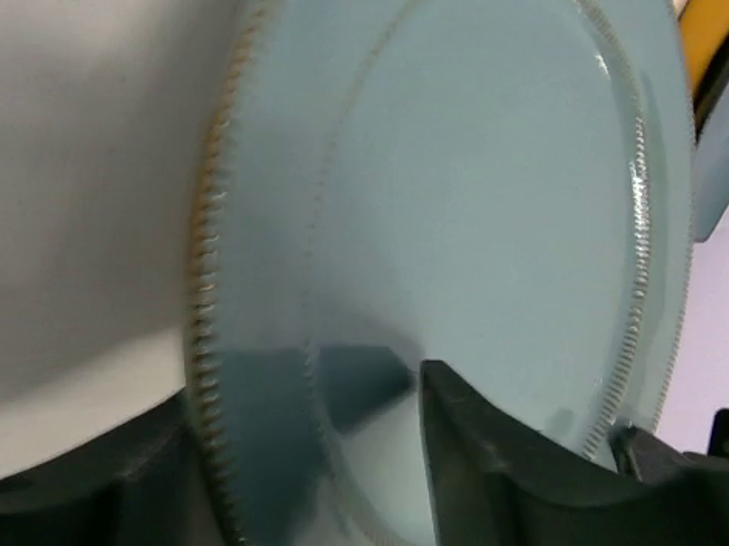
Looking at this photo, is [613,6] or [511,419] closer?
[511,419]

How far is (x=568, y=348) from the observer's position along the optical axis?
0.683ft

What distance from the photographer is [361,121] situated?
0.127 metres

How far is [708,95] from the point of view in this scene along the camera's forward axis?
25.2 centimetres

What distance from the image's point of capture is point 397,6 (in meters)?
0.124

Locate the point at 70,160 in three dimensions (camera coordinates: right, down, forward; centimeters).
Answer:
(-5.5, -2.1, 11.2)

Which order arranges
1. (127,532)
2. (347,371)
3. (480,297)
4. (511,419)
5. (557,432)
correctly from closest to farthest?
(127,532)
(511,419)
(347,371)
(480,297)
(557,432)

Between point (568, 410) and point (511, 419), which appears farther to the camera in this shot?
point (568, 410)

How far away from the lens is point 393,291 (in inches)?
5.63

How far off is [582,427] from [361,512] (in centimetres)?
10.7

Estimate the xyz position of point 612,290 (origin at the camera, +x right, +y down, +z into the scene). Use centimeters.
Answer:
(9.1, 0.6, 22.4)

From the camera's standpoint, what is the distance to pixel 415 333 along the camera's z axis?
0.151 m

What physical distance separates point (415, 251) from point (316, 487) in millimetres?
60

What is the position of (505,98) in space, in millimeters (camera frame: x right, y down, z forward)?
(38, -47, 167)

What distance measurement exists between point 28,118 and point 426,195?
0.284 feet

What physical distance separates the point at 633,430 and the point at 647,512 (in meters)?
0.197

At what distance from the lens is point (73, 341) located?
0.134m

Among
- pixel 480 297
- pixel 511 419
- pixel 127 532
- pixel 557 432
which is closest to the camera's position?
pixel 127 532

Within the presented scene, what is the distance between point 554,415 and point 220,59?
0.156 meters

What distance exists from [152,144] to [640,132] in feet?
0.561

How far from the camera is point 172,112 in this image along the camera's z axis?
0.399 feet

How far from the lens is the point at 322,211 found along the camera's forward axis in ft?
0.397
